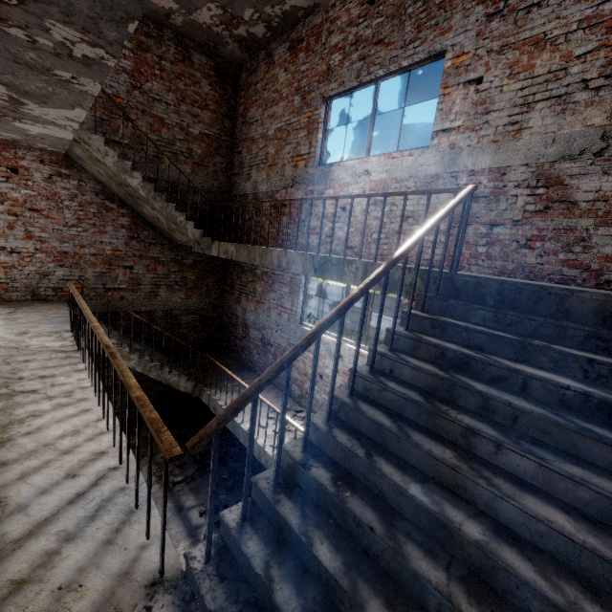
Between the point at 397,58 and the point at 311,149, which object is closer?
the point at 397,58

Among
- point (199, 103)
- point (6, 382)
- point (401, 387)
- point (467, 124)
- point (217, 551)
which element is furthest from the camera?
point (199, 103)

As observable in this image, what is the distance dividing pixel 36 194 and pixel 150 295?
3167 mm

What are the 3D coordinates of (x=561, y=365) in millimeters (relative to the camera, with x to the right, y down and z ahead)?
(1558, 364, 1863)

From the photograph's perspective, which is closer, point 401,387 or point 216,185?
point 401,387

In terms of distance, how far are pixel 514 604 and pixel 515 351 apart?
134 cm

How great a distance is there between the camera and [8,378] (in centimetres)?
352

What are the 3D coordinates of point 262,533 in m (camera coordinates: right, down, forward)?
(-0.24, 1.26, 1.70)

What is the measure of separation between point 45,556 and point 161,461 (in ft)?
21.0

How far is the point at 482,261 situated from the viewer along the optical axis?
4.17 m

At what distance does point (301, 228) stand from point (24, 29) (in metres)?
5.06

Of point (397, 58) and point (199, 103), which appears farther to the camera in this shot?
point (199, 103)

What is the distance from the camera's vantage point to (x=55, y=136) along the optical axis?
5105mm

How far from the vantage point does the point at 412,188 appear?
193 inches

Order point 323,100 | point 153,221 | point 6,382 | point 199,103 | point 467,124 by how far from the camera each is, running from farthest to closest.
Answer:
point 199,103, point 153,221, point 323,100, point 467,124, point 6,382

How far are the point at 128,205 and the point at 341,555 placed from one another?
8.42 meters

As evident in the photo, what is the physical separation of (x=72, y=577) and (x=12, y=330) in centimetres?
499

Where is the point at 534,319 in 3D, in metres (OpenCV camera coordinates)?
(1.58, 0.10, 2.12)

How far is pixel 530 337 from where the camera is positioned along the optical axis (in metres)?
2.12

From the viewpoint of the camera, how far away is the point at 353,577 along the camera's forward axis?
138 cm

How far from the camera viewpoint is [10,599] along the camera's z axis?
1.50 m

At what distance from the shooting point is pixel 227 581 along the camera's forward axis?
1.56m

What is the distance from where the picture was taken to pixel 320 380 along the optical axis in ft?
21.7
